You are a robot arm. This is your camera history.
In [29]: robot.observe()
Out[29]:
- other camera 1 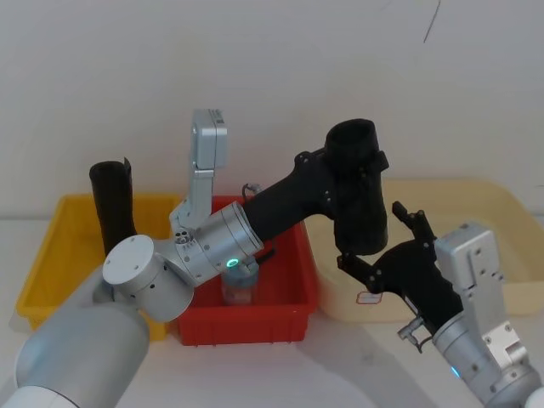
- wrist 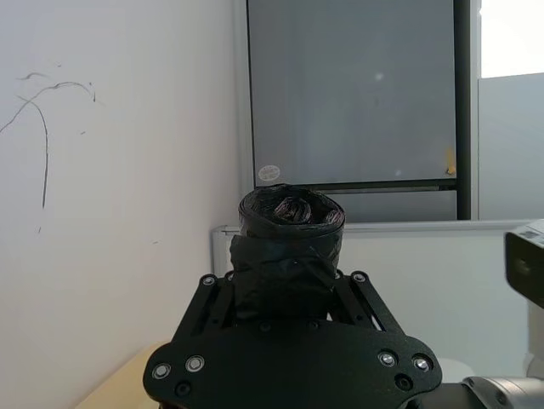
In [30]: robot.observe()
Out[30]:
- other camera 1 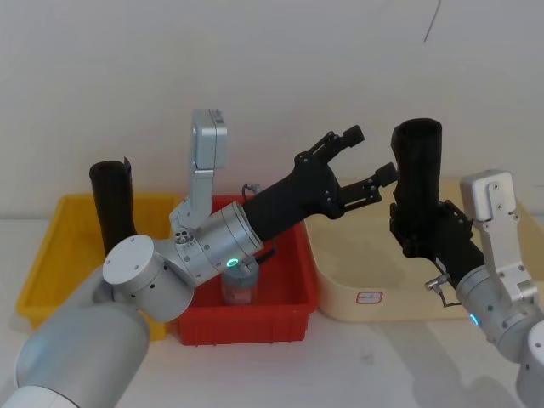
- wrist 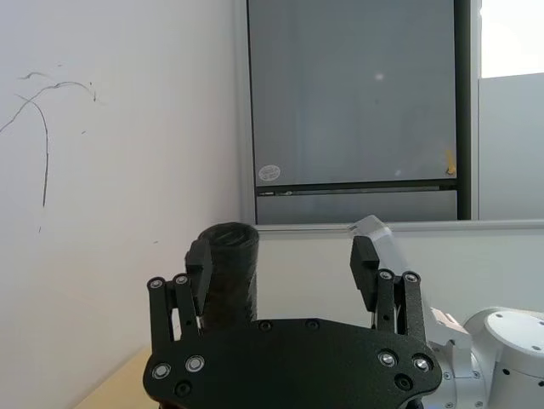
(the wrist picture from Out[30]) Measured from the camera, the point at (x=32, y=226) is twelve inches away.
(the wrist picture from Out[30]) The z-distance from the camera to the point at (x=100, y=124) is sixteen inches.
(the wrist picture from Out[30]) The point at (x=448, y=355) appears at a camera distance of ten inches.
